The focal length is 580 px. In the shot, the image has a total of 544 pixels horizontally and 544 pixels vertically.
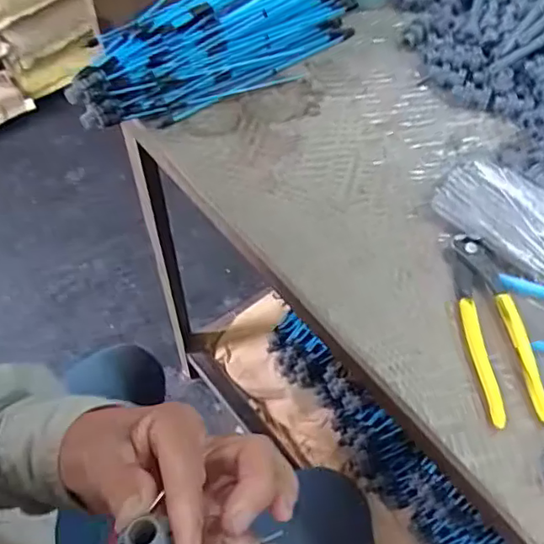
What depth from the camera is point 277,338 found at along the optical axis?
1.01 metres

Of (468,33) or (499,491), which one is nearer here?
(499,491)

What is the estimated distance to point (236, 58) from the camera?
578 millimetres

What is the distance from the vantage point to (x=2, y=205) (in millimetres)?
1392

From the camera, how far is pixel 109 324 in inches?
50.78

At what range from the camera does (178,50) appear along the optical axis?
1.790ft

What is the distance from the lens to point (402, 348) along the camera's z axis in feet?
1.49

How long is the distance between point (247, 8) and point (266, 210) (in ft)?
0.67

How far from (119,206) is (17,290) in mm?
302

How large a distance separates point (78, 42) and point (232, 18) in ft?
3.60

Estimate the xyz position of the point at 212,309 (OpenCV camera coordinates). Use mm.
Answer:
(-134, 85, 1309)

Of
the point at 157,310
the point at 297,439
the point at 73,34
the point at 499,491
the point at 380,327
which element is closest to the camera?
the point at 499,491

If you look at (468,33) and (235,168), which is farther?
(468,33)

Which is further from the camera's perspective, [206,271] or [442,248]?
[206,271]

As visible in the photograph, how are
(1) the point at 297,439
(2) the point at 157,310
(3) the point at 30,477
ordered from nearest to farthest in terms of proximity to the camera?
(3) the point at 30,477 < (1) the point at 297,439 < (2) the point at 157,310

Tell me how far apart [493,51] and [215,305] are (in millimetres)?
849

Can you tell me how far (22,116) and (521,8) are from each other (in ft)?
4.12

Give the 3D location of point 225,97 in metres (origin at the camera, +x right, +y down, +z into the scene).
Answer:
(-0.048, -0.178, 0.596)

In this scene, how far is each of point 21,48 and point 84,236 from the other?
47.9cm

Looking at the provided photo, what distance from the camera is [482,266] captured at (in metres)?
0.49

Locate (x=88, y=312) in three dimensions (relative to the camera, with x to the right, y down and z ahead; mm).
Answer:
(-411, 92, 1301)

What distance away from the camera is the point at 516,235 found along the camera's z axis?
50.2cm

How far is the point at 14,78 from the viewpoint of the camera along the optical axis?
1.45m
